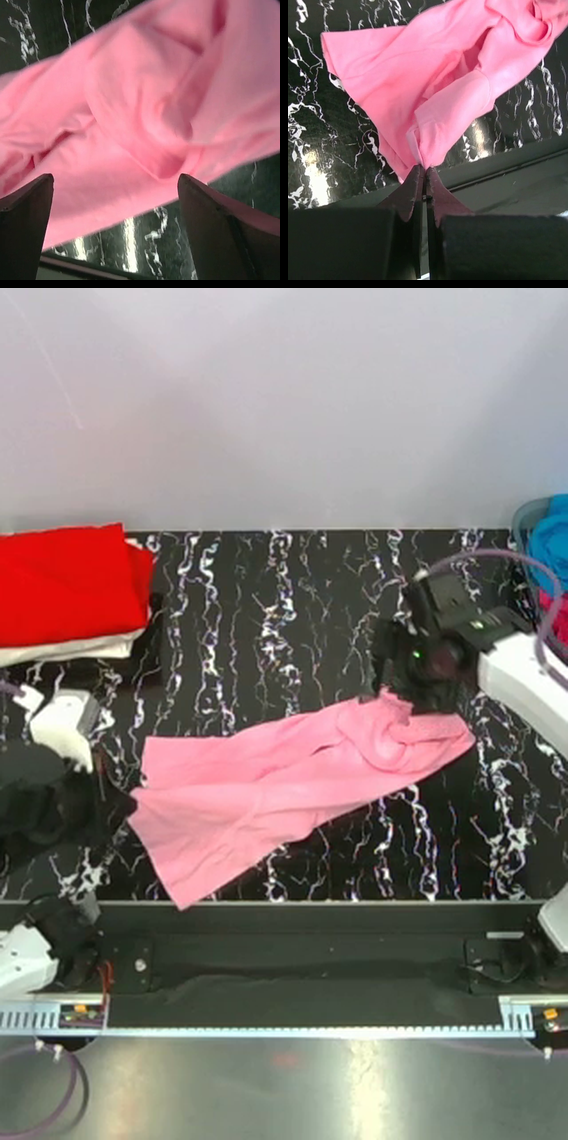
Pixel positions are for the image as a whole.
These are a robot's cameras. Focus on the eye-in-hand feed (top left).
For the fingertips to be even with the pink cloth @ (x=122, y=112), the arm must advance 3.7 in.
